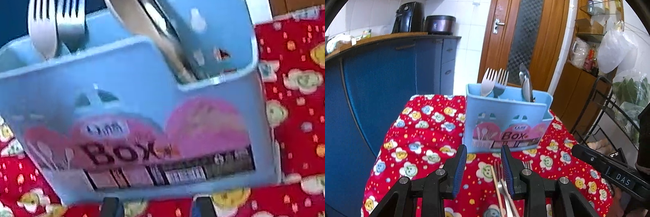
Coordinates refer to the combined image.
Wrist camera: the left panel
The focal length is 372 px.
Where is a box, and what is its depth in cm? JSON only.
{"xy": [135, 112], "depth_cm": 22.0}
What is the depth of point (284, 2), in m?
1.36
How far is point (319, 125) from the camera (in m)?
0.29
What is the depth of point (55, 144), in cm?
25.8
